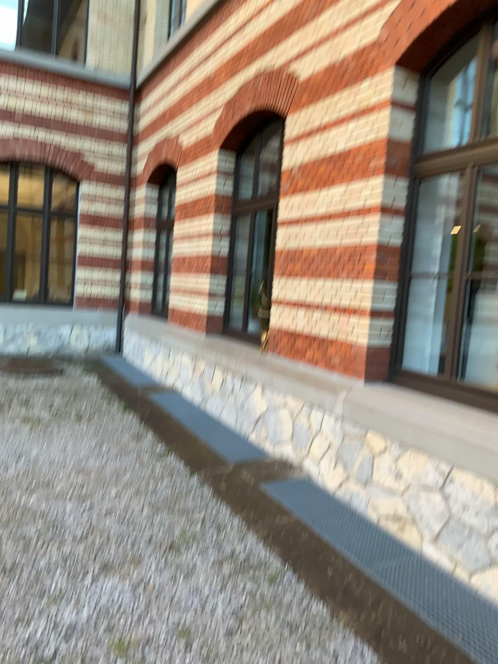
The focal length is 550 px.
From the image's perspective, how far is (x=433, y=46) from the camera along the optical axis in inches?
156

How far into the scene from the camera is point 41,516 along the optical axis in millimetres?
3455

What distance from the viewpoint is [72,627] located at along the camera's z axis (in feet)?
7.99

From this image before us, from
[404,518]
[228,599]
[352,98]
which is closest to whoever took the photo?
[228,599]

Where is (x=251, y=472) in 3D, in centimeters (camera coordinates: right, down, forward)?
(3, 118, 439)

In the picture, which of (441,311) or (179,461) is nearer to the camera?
(441,311)

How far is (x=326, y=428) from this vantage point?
449 centimetres

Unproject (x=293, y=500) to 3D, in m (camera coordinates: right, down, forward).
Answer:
(0.32, 1.25, 3.89)

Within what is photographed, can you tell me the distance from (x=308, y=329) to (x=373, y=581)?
2.34 metres

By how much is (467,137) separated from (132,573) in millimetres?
3429

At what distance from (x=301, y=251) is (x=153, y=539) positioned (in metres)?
2.80

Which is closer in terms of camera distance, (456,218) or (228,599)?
(228,599)

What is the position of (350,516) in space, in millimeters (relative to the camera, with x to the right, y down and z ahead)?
(694, 1301, 3729)

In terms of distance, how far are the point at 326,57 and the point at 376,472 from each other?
3.49 meters

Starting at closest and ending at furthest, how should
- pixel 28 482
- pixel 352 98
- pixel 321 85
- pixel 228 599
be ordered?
pixel 228 599, pixel 28 482, pixel 352 98, pixel 321 85

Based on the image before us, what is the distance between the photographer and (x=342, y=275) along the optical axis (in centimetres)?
453

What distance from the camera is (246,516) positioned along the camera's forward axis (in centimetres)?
367

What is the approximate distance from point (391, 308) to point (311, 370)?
3.21ft

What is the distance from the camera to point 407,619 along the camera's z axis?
264cm

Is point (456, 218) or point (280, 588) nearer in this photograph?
point (280, 588)

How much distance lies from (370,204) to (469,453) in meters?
2.02

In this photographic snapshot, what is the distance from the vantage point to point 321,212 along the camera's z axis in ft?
15.6

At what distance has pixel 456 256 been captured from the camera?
3771 millimetres
